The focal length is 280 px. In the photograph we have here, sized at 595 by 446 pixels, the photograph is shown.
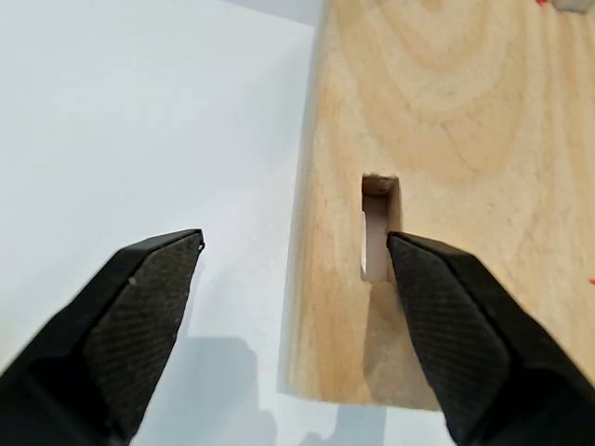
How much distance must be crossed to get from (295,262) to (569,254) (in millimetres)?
106

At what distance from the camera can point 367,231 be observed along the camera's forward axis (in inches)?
4.16

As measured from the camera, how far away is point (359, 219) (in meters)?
0.103

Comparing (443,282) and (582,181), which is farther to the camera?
(582,181)

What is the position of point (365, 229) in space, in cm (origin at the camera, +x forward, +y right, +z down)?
(10.5, 2.6, 0.0)

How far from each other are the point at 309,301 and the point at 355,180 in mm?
50

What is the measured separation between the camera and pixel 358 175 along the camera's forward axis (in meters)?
0.109

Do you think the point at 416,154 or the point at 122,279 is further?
the point at 416,154

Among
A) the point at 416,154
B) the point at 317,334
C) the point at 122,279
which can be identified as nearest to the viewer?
the point at 122,279

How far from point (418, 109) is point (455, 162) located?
0.099ft

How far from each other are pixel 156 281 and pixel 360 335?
0.209 feet

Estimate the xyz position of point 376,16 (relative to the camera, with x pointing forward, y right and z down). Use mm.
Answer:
(136, 39, -103)

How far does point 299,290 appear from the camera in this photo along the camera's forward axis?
9.8cm

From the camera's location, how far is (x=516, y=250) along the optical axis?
0.108 m

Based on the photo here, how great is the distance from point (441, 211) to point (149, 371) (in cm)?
10.7

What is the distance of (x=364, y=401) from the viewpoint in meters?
0.094

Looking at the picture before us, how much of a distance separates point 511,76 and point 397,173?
81mm

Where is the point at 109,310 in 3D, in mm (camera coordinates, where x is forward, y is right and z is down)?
(57, -37, 16)

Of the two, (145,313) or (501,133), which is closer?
(145,313)

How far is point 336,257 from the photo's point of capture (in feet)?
0.324

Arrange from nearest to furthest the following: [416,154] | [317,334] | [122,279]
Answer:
1. [122,279]
2. [317,334]
3. [416,154]

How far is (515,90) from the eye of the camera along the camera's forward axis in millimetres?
130

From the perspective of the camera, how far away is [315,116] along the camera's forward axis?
0.119 meters
